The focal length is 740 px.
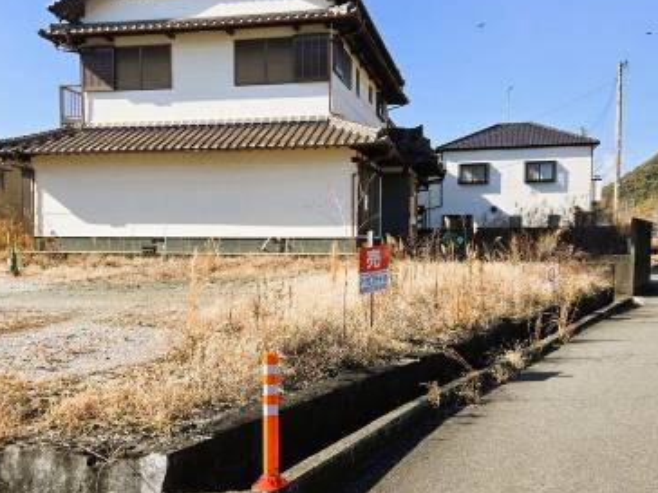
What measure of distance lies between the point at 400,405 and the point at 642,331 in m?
7.37

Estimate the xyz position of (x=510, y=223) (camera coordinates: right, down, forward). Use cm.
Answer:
(836, -105, 3468)

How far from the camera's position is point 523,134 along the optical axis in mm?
36760

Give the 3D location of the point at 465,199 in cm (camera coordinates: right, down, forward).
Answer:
(668, -227, 3688)

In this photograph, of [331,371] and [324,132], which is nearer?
[331,371]

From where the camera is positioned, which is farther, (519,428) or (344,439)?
(519,428)

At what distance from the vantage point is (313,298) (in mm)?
7914

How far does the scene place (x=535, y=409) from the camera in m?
6.45

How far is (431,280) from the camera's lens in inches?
398

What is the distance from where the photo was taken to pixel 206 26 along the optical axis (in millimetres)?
17882

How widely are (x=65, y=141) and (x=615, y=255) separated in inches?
554

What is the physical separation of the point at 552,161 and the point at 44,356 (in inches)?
1279

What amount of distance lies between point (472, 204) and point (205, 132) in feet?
70.0

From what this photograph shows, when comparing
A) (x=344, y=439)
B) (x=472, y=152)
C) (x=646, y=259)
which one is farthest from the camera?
(x=472, y=152)

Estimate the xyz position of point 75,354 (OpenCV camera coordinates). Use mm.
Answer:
(-2115, 903, 6039)

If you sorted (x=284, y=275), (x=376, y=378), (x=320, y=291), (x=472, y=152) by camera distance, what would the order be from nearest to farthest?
(x=376, y=378), (x=320, y=291), (x=284, y=275), (x=472, y=152)

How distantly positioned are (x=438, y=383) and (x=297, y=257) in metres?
10.2

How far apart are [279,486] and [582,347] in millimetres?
7545

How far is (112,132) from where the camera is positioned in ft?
60.7

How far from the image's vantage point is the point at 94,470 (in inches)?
137

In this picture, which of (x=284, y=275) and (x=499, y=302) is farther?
(x=284, y=275)

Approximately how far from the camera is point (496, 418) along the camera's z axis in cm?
616

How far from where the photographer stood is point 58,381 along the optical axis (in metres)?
4.81
